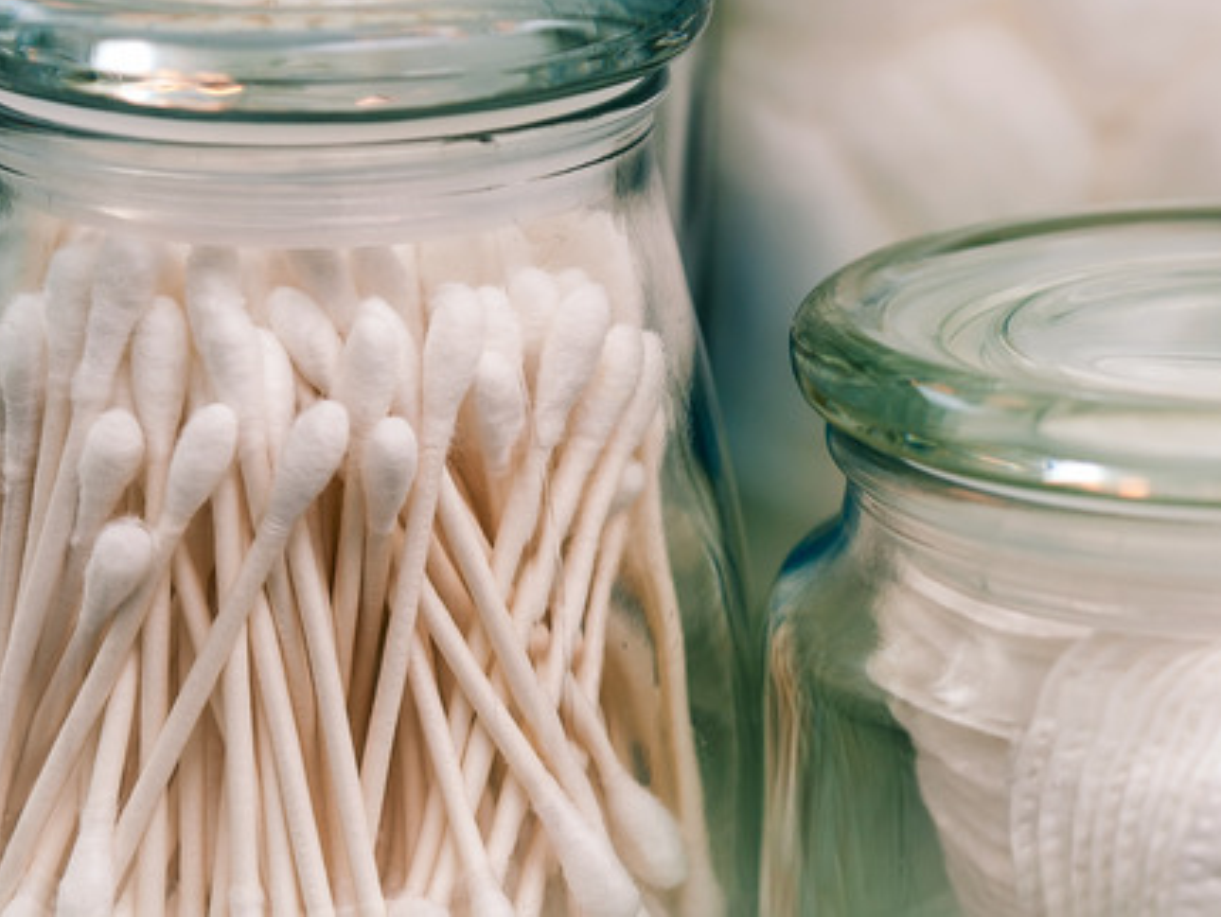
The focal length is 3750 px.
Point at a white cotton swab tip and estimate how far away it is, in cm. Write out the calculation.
Position in the image: (106, 469)
Opposite edges: (78, 546), (123, 410)
Apparent size = √((123 - 78)² + (546 - 410)²) = 143 px
Physical size ≈ 1.6 cm
Depth = focal length · physical size / apparent size = 3750 · 1.6 / 143 = 42.0 cm
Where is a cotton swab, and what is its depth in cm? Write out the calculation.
Position in the image: (433, 461)
Opposite edges: (370, 824), (461, 290)
Apparent size = √((461 - 370)² + (824 - 290)²) = 542 px
Physical size ≈ 6.0 cm
Depth = focal length · physical size / apparent size = 3750 · 6.0 / 542 = 41.5 cm
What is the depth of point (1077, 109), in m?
0.54
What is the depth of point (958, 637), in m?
0.42
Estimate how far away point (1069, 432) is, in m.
0.40
